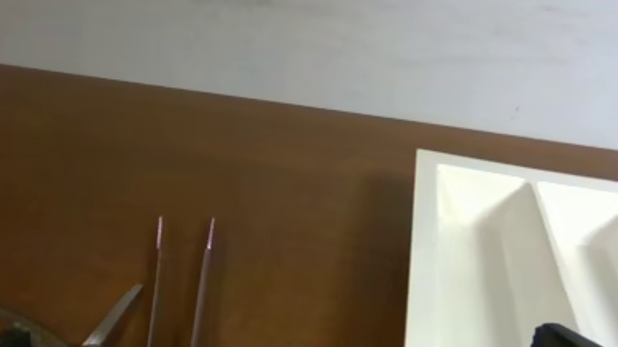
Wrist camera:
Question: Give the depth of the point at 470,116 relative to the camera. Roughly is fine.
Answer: Roughly 0.61 metres.

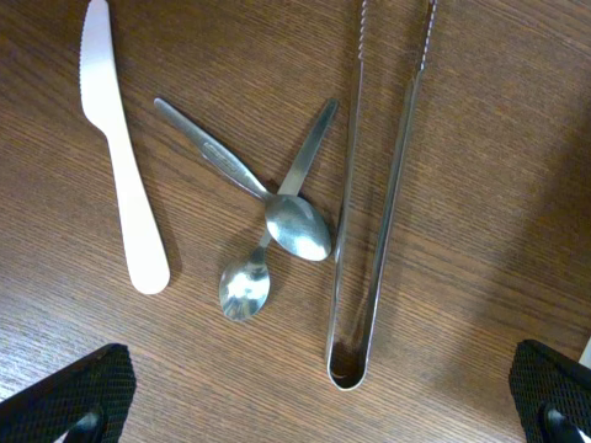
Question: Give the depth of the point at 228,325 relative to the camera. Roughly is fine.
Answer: Roughly 0.23 metres.

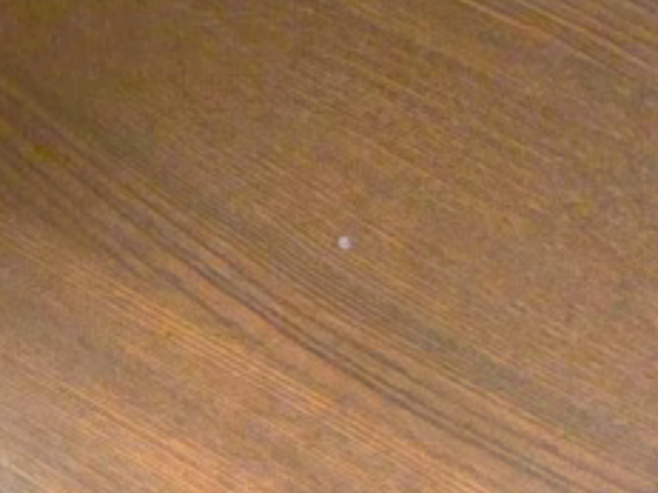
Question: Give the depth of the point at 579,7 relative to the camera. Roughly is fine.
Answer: Roughly 0.40 metres.

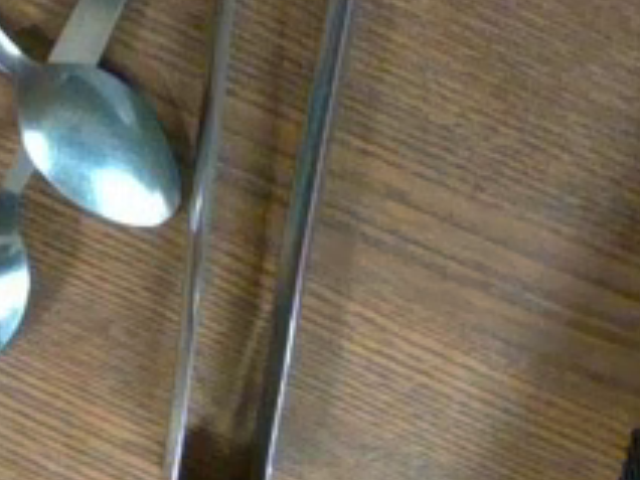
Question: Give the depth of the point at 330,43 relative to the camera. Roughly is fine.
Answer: Roughly 0.23 metres.

